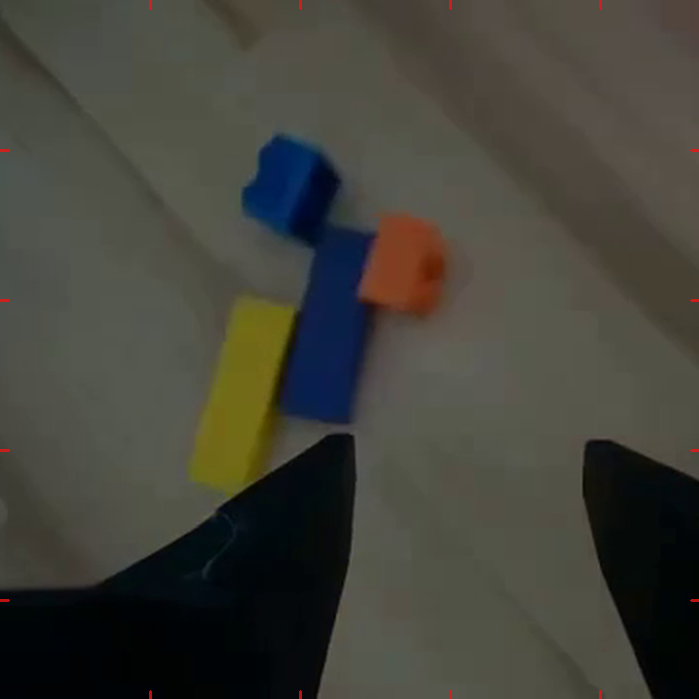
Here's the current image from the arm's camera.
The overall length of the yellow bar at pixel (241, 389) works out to 7.6 cm.
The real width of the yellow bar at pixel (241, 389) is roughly 2.7 cm.
